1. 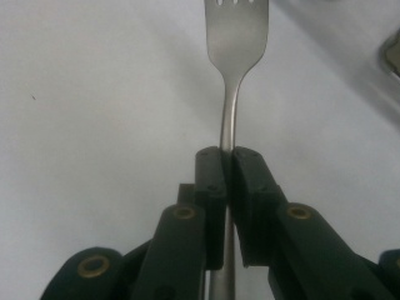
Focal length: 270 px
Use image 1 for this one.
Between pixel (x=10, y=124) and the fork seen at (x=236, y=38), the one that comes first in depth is the fork seen at (x=236, y=38).
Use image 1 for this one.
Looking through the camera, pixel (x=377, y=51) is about 5.8 in away.
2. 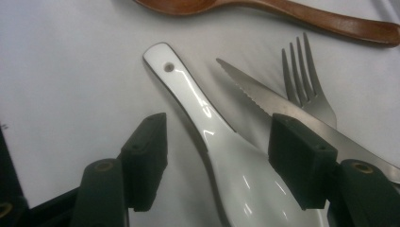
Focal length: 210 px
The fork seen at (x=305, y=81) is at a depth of 5.0 in.
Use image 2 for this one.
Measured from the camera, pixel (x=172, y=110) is 4.7 in away.
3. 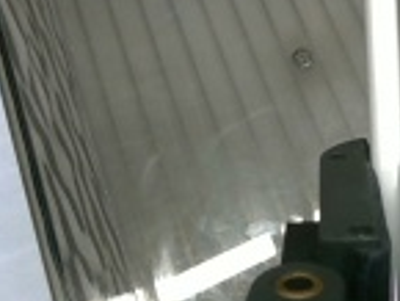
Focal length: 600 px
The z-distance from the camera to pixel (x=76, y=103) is 8.0 in.
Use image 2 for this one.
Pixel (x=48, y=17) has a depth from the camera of 4.8 in.
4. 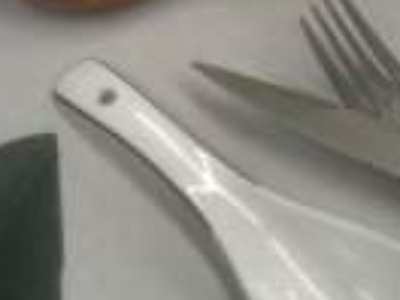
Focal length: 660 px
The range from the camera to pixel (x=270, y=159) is 7.7 in.
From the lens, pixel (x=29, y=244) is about 3.4 in away.
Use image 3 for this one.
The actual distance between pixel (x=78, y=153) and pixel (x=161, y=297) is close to 1.9 in.
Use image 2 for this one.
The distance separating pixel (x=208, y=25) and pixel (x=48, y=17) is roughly 3.8 in.
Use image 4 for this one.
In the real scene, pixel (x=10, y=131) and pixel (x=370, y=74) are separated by 4.4 in, point to point.
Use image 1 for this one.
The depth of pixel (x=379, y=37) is 5.9 in.
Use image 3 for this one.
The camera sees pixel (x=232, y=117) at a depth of 7.9 in.
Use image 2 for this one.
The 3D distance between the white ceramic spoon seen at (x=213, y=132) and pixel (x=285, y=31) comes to 3.2 in.
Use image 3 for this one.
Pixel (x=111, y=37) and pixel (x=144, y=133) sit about 1.5 in from each other.
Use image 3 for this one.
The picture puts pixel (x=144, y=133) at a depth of 7.9 in.
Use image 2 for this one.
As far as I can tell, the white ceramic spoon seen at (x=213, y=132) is 4.3 in from the camera.
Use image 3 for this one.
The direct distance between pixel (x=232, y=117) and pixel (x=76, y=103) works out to 2.0 in.
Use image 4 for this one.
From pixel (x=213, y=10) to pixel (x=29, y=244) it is 5.6 in.
